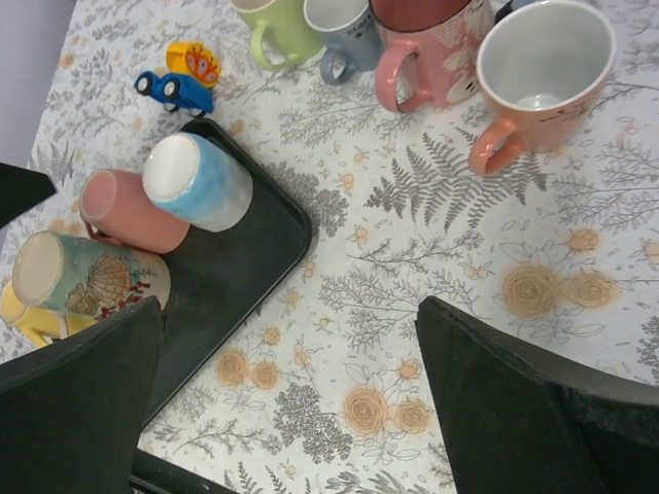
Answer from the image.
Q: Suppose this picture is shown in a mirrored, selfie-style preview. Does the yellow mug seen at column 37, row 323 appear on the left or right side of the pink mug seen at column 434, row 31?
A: Right
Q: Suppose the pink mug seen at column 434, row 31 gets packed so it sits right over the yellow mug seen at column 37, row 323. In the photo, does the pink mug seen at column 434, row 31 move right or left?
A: Left
